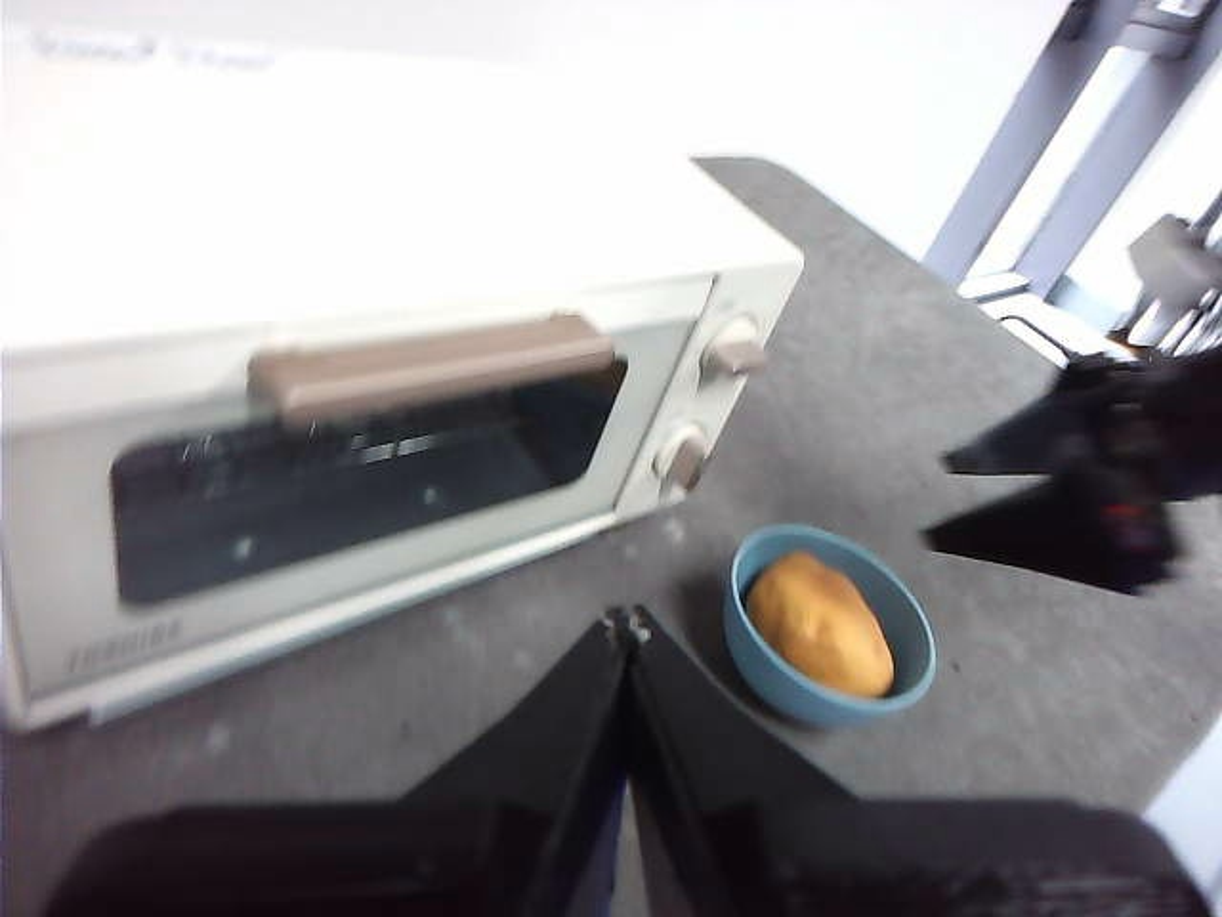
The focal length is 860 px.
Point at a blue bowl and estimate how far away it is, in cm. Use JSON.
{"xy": [774, 679], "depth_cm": 45.9}
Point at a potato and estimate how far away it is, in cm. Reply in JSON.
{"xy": [808, 610], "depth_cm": 47.7}
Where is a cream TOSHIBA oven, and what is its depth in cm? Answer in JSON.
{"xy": [367, 329], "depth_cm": 30.4}
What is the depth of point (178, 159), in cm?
33.1
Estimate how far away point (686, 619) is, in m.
0.525
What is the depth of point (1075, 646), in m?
0.618
